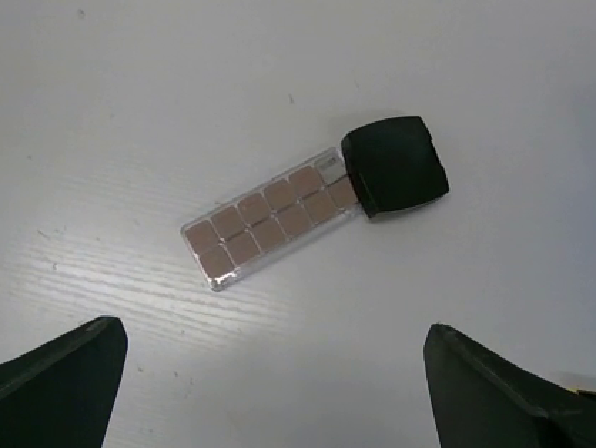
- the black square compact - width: 66 mm
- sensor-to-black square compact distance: 393 mm
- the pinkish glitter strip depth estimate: 395 mm
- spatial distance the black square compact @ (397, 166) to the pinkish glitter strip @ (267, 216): 97 mm
